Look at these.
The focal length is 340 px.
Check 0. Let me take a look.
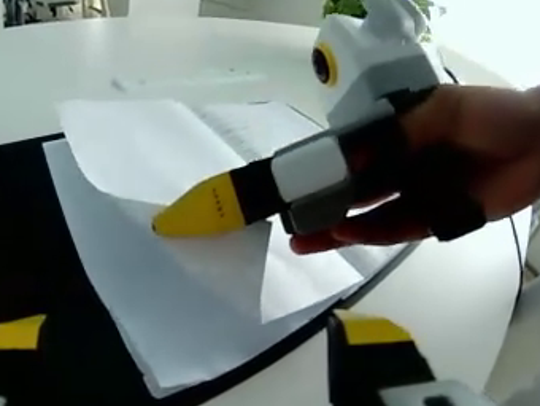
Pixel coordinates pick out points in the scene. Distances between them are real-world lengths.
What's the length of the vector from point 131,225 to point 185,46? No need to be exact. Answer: 60 centimeters
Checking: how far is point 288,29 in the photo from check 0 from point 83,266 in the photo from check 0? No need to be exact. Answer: 131 centimeters
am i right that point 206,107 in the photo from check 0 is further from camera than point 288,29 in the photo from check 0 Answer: no
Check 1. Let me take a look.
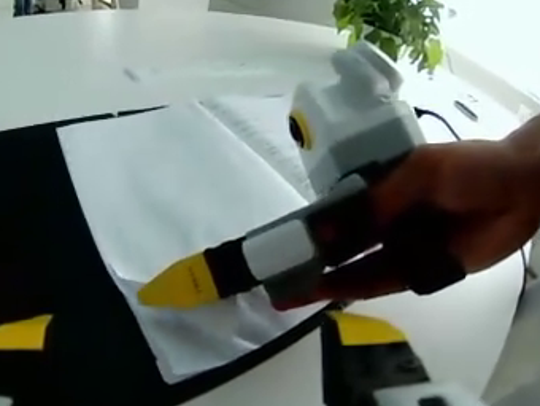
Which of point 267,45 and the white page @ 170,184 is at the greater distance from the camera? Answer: point 267,45
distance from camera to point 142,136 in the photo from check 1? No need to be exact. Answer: 34 centimeters
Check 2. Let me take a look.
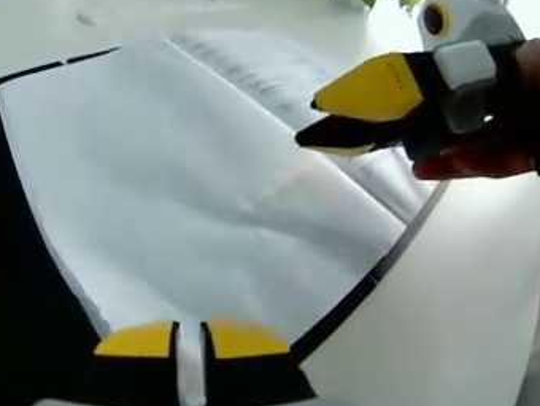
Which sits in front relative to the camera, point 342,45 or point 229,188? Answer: point 229,188
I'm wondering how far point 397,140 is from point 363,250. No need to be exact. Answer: 7 centimeters
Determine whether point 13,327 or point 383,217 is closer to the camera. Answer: point 13,327
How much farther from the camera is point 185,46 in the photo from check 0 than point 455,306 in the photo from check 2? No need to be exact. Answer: 51 centimeters
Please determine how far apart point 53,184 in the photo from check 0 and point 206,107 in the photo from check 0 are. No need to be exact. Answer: 24 centimeters
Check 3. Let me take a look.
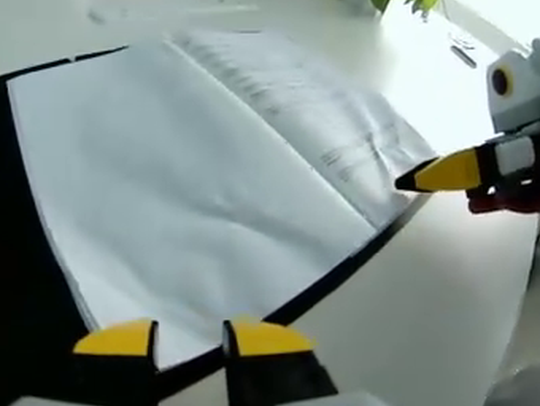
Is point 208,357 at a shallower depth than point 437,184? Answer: yes
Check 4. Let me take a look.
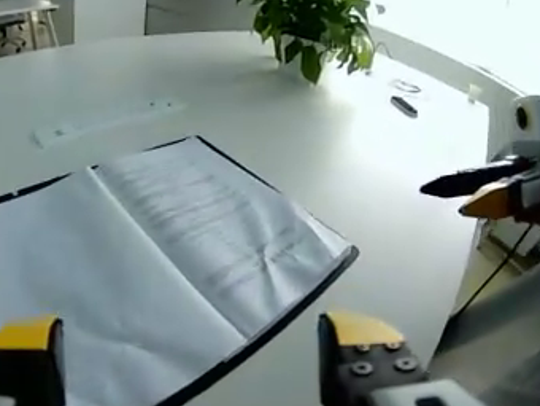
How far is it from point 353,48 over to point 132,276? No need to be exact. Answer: 88 centimeters
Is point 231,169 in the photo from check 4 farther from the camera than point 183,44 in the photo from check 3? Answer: yes
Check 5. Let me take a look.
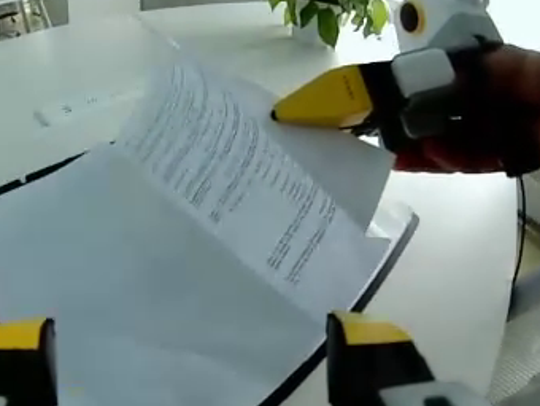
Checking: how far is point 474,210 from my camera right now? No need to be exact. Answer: 40 centimeters
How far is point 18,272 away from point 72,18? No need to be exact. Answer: 277 centimeters
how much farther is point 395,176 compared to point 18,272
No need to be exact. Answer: 21 centimeters
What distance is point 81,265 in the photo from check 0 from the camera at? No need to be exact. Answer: 21 centimeters
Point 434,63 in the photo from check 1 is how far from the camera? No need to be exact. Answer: 90 centimeters
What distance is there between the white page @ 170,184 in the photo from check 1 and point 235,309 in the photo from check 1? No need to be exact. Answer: 13 centimeters
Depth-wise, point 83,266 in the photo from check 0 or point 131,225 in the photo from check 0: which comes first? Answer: point 83,266 in the photo from check 0
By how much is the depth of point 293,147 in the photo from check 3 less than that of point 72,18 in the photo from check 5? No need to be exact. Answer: 180 centimeters
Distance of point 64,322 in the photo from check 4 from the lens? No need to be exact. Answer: 24 centimeters
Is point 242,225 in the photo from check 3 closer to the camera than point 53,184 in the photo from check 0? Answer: yes
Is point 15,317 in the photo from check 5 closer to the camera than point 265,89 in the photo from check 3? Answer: yes
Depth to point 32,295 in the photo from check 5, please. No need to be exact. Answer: 20 centimeters
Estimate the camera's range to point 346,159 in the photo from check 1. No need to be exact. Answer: 18 centimeters
